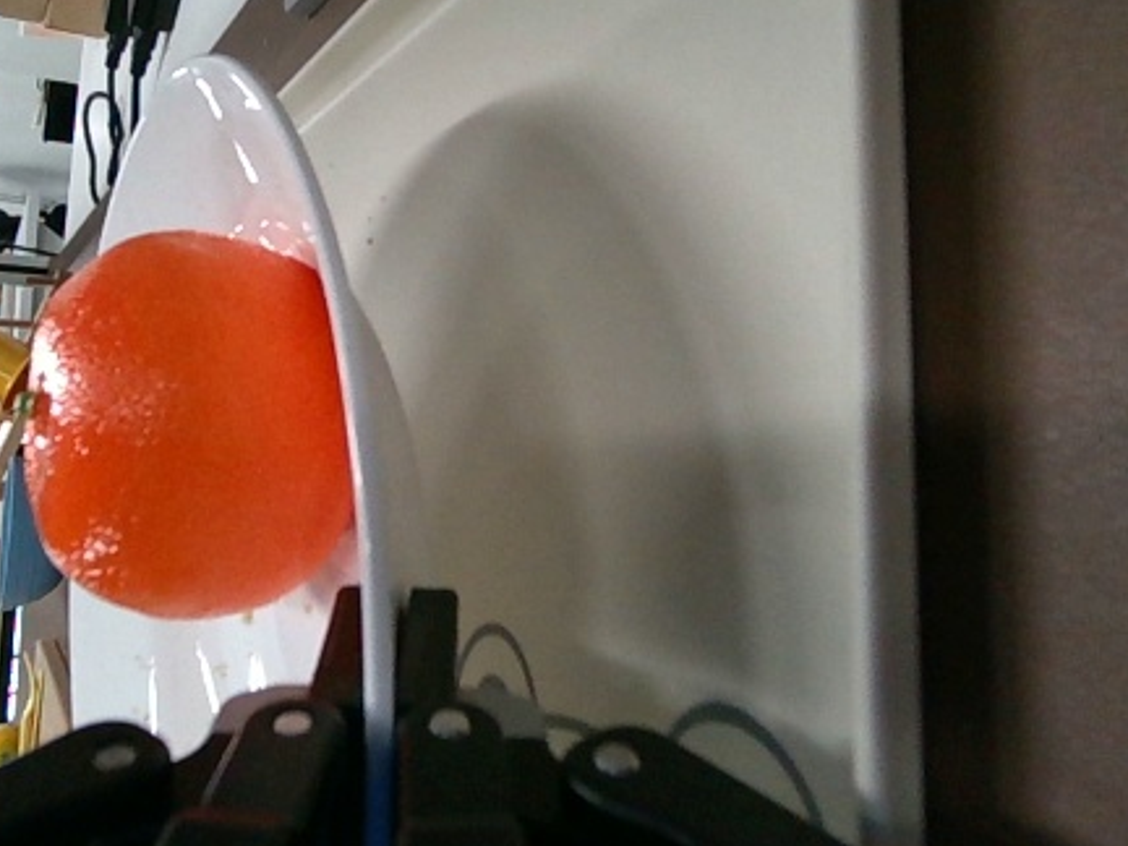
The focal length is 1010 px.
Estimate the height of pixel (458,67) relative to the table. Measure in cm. 0.0
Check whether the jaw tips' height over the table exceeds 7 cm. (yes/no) no
